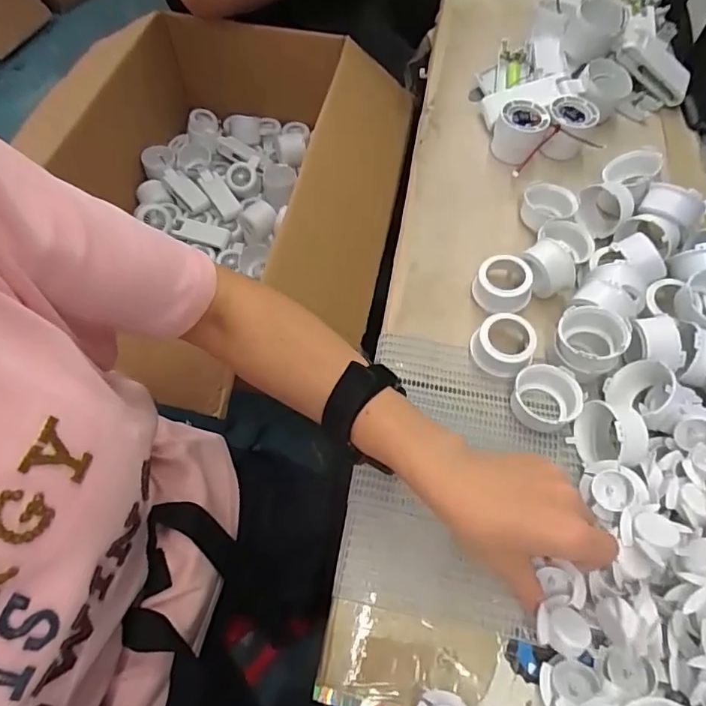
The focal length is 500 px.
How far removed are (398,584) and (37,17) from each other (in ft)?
8.178

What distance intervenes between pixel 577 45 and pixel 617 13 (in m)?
0.048

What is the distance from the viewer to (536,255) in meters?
0.467

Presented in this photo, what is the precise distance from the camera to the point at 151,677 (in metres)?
0.388

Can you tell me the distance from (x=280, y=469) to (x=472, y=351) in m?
0.279

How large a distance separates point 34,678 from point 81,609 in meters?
0.029

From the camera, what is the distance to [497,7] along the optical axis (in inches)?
29.21

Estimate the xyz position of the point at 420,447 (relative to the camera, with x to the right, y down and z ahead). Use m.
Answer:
(0.042, 0.059, 0.316)

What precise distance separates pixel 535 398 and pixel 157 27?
2.943 feet

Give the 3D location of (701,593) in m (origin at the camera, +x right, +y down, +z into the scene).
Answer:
(0.214, 0.148, 0.319)

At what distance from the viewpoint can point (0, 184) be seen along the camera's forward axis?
21.4cm

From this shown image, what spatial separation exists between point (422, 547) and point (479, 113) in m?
0.509

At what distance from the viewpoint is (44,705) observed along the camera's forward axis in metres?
0.221

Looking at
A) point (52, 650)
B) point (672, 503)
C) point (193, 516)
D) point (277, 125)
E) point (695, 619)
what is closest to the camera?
point (52, 650)

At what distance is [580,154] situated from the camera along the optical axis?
57.4cm

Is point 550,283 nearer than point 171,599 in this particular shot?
No

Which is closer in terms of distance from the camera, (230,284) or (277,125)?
(230,284)

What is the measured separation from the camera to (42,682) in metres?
0.219

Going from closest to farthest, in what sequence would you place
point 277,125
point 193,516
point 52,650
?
point 52,650, point 193,516, point 277,125

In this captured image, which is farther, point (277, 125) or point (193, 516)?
point (277, 125)

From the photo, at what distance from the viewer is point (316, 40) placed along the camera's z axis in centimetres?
83.7

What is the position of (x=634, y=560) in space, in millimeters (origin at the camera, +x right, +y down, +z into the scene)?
(188, 138, 346)

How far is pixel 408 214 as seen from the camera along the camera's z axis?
1.824 feet
